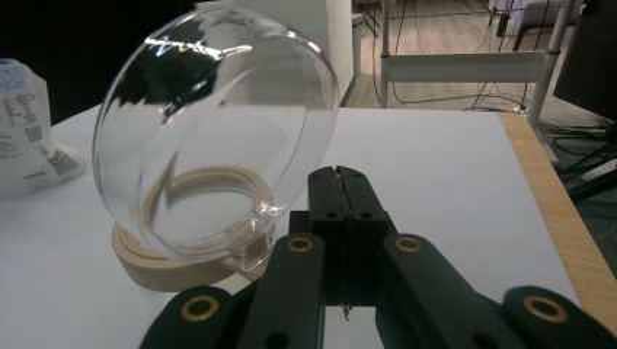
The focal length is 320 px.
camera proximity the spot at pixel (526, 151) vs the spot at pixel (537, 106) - The spot at pixel (526, 151).
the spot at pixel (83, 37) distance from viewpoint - 41.2 inches.
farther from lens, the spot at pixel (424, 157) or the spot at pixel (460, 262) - The spot at pixel (424, 157).
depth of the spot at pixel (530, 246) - 9.3 inches.
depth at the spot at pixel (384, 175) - 12.9 inches.
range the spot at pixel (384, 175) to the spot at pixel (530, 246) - 5.4 inches.
